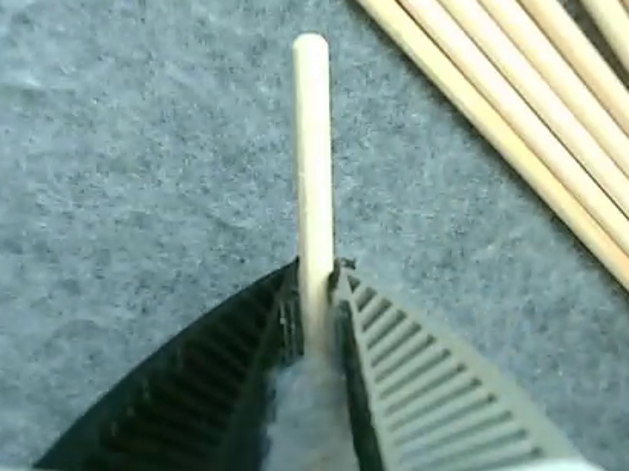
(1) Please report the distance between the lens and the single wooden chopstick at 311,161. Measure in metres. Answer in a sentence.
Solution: Its depth is about 0.12 m.
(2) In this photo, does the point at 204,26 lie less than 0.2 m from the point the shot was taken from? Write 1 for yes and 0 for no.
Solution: 1
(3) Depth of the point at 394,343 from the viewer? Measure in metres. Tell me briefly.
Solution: Maybe 0.11 m.
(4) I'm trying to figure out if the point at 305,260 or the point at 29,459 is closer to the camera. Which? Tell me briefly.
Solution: The point at 305,260, it seems.
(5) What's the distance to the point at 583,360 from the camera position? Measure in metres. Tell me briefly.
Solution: Depth: 0.18 m.
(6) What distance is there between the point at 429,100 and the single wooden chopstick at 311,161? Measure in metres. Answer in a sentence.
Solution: My estimate is 0.04 m.
